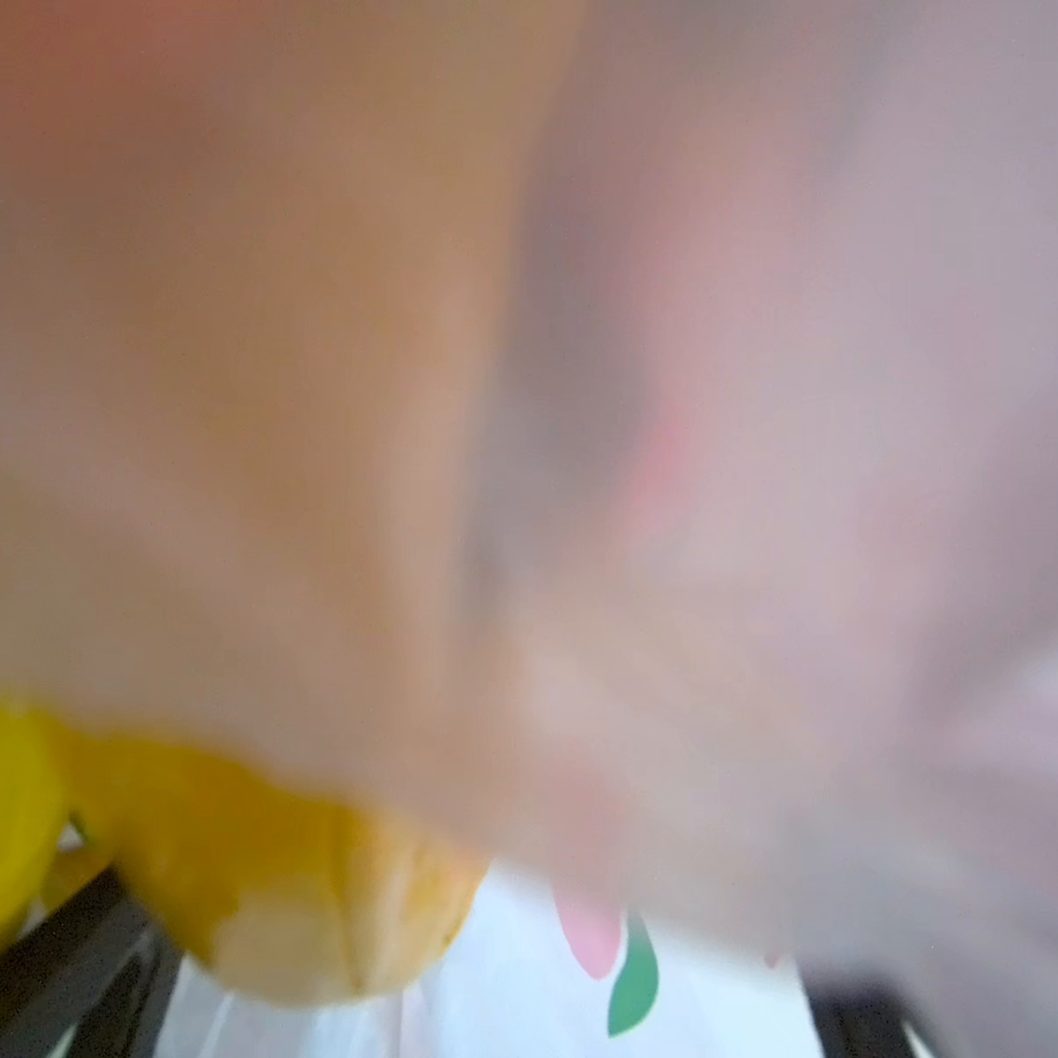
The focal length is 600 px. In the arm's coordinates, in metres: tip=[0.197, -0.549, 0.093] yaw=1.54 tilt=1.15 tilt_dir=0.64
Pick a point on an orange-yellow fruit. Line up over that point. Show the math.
Orange-yellow fruit: pixel (332, 906)
Going straight down, the gripper lands at: (468, 865)
Offset right in the image ≈ -0.010 m
Offset up in the image ≈ 0.021 m (measured parallel to the ground, though from here the point appears below the landing spot)
Image right, in the arm's axes = (cos(yaw), sin(yaw)) = (cos(1.54), sin(1.54)) = (0.031, 1.000)
Image up, in the arm's axes = (-sin(yaw), cos(yaw)) = (-1.000, 0.031)
Move = offset right × image right + offset up × image up = -0.010 × (0.031, 1.000) + 0.021 × (-1.000, 0.031) = (-0.021, -0.009) m
Goal = tip + move = (0.197, -0.549) + (-0.021, -0.009) = (0.176, -0.558) m
Distance to move = √((-0.021)² + (-0.009)²) = 0.023 m
Lined up already (within 0.02 m)? 0.023 ≥ 0.02, so no
